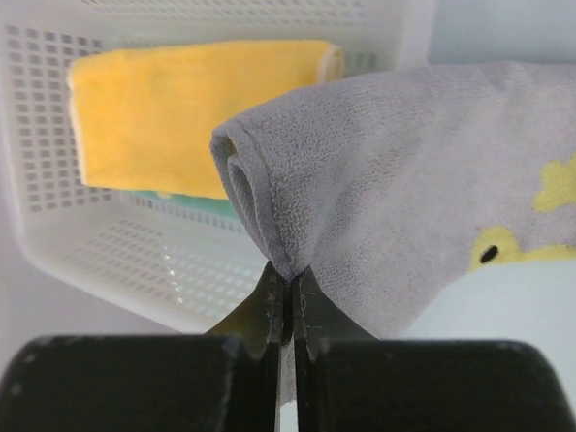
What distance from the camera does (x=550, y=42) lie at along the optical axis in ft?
0.784

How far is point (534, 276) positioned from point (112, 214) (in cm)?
40.6

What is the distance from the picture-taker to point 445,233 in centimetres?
21.4

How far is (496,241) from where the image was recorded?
242 millimetres

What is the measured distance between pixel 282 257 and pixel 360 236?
53mm

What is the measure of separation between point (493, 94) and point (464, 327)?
0.197 m

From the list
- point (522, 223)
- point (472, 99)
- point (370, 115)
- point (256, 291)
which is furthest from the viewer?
point (522, 223)

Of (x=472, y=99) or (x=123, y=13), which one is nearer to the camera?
(x=472, y=99)

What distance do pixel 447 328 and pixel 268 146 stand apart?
10.40 inches

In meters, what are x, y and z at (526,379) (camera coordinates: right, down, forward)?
(0.020, 0.014, 0.031)

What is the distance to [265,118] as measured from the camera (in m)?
0.128

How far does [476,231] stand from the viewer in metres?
0.231

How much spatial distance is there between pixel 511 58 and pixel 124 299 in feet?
1.162

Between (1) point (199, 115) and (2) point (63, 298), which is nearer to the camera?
(1) point (199, 115)

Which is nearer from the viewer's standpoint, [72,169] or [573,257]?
[573,257]

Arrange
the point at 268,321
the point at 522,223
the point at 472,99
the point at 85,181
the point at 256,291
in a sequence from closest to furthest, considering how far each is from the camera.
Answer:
the point at 268,321 < the point at 256,291 < the point at 472,99 < the point at 522,223 < the point at 85,181

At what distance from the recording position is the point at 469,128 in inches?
7.84

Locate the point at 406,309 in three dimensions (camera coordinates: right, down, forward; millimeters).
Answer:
(63, 49, 199)

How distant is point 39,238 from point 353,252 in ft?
1.127

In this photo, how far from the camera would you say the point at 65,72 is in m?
0.366

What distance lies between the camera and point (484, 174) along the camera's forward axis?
220 mm

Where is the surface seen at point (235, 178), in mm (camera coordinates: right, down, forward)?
(-18, -13, 129)

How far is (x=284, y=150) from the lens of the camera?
0.129 meters
